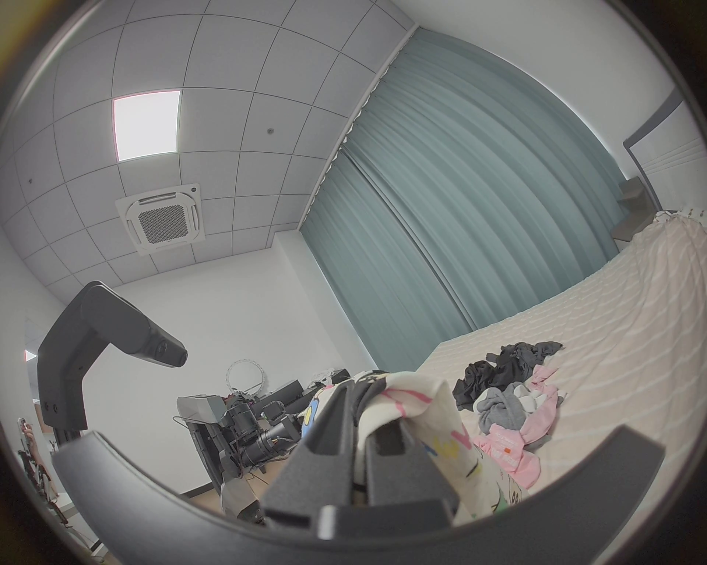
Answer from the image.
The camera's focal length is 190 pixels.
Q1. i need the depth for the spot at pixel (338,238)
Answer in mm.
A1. 2560 millimeters

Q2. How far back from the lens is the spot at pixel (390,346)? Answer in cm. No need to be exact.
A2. 234 centimeters

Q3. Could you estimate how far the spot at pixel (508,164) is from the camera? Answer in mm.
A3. 990 millimeters

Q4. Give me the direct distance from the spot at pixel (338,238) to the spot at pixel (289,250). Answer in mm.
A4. 921 millimeters

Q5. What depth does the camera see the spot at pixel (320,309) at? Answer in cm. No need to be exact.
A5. 272 centimeters

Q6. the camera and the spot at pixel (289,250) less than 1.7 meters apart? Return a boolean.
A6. false

